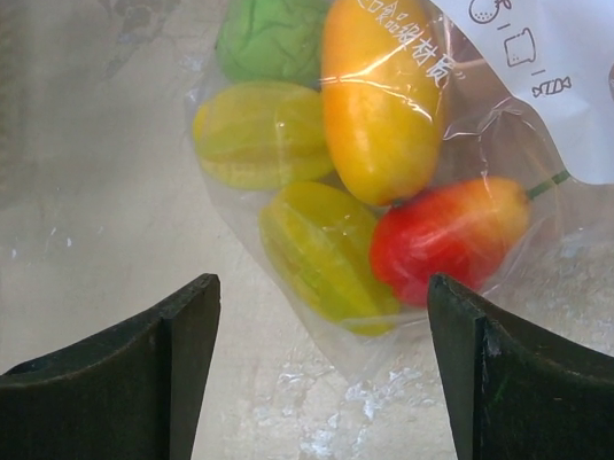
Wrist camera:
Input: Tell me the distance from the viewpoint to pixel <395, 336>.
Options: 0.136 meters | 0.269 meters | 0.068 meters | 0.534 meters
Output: 0.269 meters
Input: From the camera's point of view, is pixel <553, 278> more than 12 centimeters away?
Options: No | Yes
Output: Yes
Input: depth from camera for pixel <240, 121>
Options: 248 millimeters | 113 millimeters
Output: 248 millimeters
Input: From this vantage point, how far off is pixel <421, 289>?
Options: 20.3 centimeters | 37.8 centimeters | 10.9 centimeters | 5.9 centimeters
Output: 20.3 centimeters
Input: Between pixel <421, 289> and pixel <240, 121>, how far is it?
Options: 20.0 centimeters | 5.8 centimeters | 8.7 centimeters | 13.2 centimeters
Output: 13.2 centimeters
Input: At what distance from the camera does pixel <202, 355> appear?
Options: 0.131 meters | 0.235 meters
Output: 0.131 meters
